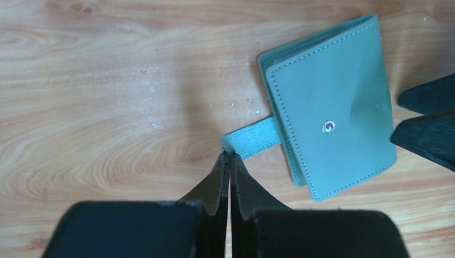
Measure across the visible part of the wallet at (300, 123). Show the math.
Real span ≈ 11.4 cm
Endpoints: (226, 151), (388, 91)
Span in the image = √((388 − 226)² + (151 − 91)²) = 173 px
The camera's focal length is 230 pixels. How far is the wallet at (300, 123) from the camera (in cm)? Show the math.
Depth = focal length × real span ÷ span in the image = 230 × 11.4 ÷ 173 = 15.2 cm
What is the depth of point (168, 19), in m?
0.13
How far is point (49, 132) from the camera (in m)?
0.14
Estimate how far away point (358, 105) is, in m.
0.15
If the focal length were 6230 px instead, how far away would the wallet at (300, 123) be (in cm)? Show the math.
Depth = focal length × real span ÷ span in the image = 6230 × 11.4 ÷ 173 = 410.5 cm
